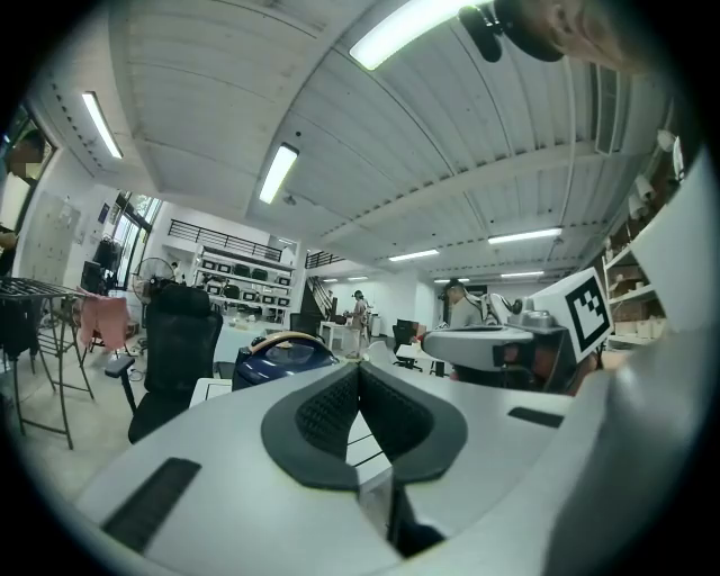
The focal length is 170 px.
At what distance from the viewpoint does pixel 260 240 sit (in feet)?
23.58

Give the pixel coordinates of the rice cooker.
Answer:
(276,356)

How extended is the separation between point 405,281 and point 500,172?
403.0cm

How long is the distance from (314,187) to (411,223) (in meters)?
1.85

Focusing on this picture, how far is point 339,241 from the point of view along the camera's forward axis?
427.1cm

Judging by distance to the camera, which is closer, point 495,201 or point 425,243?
point 495,201

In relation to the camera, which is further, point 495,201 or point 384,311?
point 384,311

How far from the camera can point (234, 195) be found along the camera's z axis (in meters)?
2.37

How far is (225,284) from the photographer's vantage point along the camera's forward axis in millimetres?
2595

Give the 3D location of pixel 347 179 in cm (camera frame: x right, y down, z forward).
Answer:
(-15.9, -144.7, 213.3)

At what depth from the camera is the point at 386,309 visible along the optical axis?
5415 millimetres

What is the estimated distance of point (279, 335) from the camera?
373 mm

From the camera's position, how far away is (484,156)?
4.446 feet

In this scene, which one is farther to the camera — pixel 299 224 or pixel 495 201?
pixel 299 224

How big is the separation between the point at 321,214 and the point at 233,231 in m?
5.72

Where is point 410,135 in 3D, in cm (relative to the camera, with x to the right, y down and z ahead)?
(52.1, -150.2, 135.4)

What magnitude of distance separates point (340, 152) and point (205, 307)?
202.7 cm

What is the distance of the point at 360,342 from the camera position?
3956 mm
